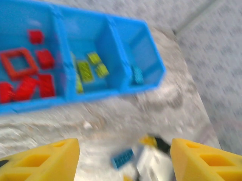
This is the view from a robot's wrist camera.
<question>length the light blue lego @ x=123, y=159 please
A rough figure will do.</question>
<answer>0.07 m.</answer>
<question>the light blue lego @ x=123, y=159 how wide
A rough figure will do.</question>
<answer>0.03 m.</answer>
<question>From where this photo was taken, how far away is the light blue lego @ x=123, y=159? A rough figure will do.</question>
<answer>0.40 m.</answer>
